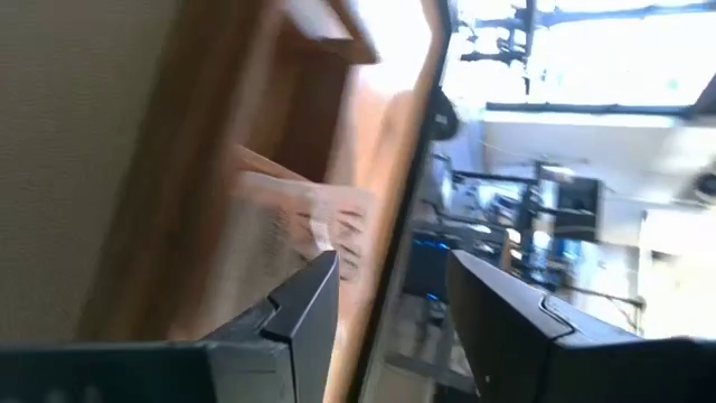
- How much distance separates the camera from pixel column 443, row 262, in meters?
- About 2.860 m.
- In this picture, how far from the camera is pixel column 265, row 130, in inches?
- About 7.9 in.
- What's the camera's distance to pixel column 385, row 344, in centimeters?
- About 42.0 cm.
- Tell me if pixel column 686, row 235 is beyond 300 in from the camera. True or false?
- False.
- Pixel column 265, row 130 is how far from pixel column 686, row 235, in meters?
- About 4.688 m.
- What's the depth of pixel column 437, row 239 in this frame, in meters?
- About 3.004 m.
